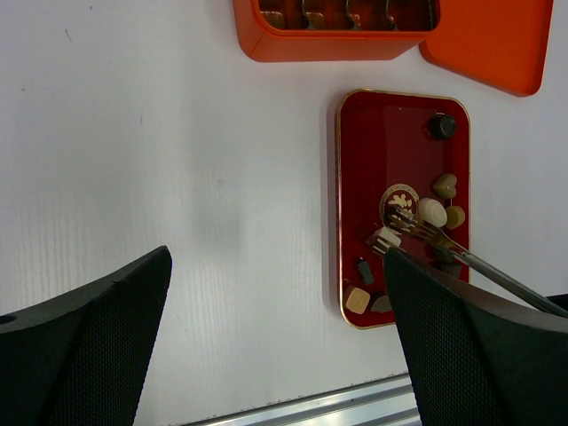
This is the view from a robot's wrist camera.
The orange box at x=267, y=43 sideways from the fingers: how far? No need to be exact.
Answer: Left by 1 cm
Does the dark red tray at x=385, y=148 lie on the left-hand or right-hand side of the gripper?
Answer: Right
How far is the dark red tray beyond where the jaws currently end, along the gripper axis? No need to be exact.
Answer: Approx. 21 cm
The orange lid: how far in front of the fingers, along the direction the hand points? No need to be exact.
Answer: Approx. 34 cm
Distance from the jaw tips to the orange box at x=267, y=43 along the approach axis? No need to be exact.
Answer: Approx. 21 cm
In order to align with the orange lid, should the arm translate left or right?
Answer: Right
